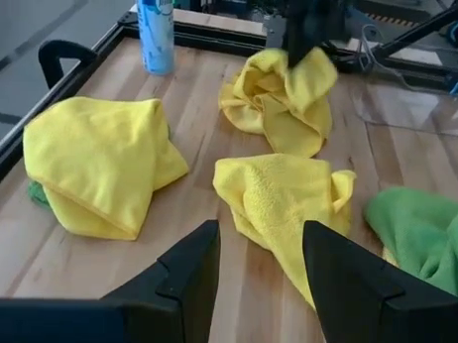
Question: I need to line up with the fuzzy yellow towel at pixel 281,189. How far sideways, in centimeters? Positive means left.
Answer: -4.0

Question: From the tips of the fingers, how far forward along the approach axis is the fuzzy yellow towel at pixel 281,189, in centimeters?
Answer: 24.2

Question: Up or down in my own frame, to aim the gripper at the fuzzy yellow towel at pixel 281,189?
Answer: down

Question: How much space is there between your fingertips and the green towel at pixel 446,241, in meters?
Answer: 0.325

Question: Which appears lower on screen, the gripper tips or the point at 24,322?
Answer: the point at 24,322

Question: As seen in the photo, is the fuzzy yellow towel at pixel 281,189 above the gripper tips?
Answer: yes

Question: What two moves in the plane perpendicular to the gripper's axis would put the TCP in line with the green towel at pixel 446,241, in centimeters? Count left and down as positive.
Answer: -21.8, 12.4

